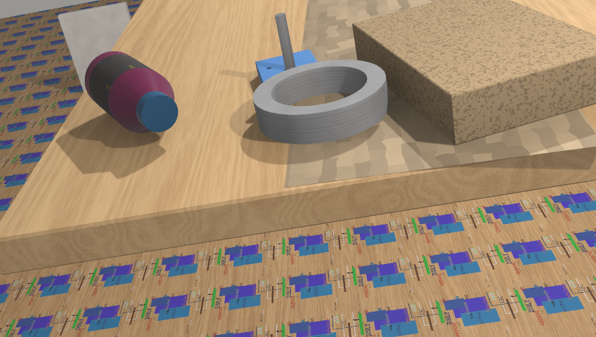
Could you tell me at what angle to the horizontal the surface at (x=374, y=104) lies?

90 degrees

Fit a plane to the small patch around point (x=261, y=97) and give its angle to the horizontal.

0 degrees

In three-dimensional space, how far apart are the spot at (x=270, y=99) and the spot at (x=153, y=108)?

9.1 centimetres

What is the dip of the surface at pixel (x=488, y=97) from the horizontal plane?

90 degrees

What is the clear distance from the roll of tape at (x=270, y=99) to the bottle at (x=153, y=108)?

6.0 centimetres

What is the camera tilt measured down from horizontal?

28 degrees

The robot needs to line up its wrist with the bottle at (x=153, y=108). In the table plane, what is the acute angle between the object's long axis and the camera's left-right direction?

59 degrees

